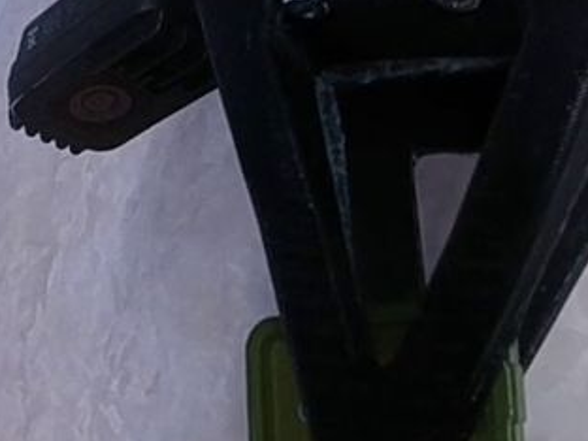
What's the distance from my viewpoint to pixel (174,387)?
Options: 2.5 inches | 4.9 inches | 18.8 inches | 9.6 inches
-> 9.6 inches
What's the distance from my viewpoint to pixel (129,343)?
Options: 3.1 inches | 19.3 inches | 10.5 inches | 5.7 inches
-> 10.5 inches
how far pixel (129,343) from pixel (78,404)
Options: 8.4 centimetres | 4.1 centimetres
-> 4.1 centimetres
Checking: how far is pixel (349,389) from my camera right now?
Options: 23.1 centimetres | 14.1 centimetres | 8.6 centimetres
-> 8.6 centimetres
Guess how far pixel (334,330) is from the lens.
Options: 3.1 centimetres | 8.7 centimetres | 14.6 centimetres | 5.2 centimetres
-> 8.7 centimetres
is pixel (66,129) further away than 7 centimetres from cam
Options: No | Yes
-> Yes
